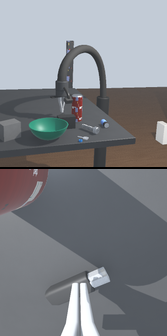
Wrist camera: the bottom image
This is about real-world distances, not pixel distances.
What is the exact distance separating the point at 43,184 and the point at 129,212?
0.197 ft

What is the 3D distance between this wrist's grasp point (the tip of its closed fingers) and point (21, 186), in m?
0.069

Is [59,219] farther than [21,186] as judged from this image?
Yes

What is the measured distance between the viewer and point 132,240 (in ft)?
0.348

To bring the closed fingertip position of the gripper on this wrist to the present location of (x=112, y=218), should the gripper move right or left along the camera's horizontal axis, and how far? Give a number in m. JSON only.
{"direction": "right", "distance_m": 0.023}

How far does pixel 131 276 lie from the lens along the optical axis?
122mm

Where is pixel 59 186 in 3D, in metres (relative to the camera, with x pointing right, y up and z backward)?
(-0.016, 0.043, -0.088)

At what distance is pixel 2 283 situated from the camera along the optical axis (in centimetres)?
12.3

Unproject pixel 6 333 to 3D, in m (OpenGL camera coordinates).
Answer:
(-0.091, -0.096, -0.157)

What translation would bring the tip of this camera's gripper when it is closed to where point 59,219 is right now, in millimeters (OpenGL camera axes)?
(-15, 53, -8)

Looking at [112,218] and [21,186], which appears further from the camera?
[112,218]

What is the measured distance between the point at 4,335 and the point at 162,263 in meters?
0.189

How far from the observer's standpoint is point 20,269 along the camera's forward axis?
11.7 cm

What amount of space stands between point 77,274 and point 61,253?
0.90 inches

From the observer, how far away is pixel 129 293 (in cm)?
13.0

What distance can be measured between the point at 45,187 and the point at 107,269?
0.080 meters

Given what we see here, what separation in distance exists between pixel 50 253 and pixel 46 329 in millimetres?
98

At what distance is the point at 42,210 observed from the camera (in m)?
0.095

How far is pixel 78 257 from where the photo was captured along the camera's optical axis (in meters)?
0.112

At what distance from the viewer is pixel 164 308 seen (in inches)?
5.50

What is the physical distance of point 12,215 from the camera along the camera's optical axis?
0.096 m

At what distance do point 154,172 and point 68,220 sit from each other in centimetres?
6.2

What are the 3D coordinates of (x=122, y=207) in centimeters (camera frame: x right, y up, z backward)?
(2.7, 3.1, -9.5)
